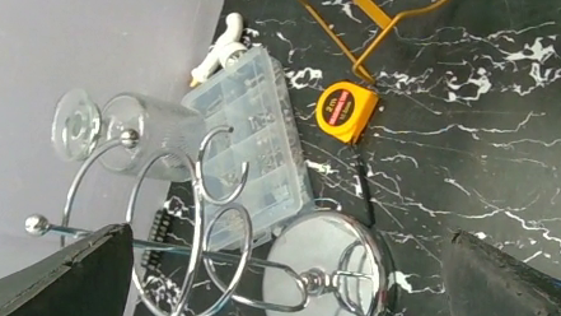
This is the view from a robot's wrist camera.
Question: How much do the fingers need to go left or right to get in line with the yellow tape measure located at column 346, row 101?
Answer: Right: 0.06 metres

